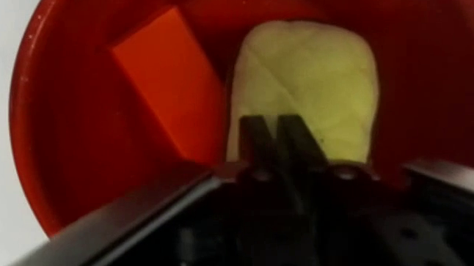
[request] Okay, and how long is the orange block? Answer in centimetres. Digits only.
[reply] 5.9
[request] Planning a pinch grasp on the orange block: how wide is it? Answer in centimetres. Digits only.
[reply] 2.9
